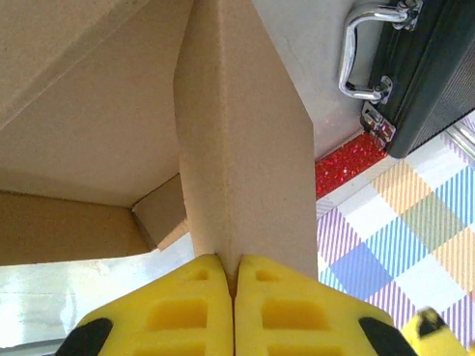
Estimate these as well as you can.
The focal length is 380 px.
<question>gripper cam: up or down to line up with the metal handle?
(A) down
(B) up</question>
<answer>(B)</answer>
<question>Q: in the tool frame, how should the end effector translate to align with the box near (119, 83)?
(A) right by 2.0 inches, up by 0.7 inches
(B) left by 2.0 inches, up by 0.7 inches</question>
<answer>(B)</answer>
<question>The metal handle — how far ahead of the fingertips along the approach axis?
(A) 12.3 inches
(B) 7.2 inches
(C) 4.2 inches
(D) 20.9 inches</question>
<answer>(B)</answer>
<question>Which way is the metal handle from the gripper, left or right?
(A) left
(B) right</question>
<answer>(B)</answer>
